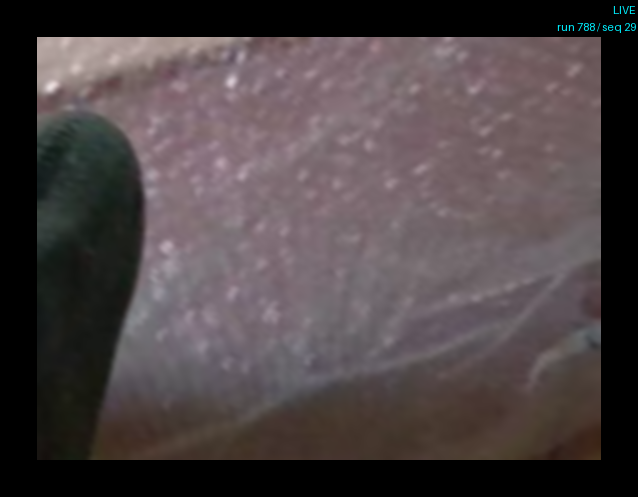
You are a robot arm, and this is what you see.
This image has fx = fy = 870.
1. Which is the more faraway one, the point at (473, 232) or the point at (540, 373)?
The point at (540, 373)
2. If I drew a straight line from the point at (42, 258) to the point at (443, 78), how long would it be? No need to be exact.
Approximately 26 centimetres
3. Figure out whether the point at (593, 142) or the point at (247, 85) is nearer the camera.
The point at (247, 85)
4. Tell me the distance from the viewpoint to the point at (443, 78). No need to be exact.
Approximately 32 centimetres
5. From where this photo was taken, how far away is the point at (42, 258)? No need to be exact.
Approximately 7 centimetres
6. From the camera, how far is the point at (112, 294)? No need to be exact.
Approximately 9 centimetres
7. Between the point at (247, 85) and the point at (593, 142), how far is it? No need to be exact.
Approximately 17 centimetres
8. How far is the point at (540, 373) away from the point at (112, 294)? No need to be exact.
Approximately 51 centimetres
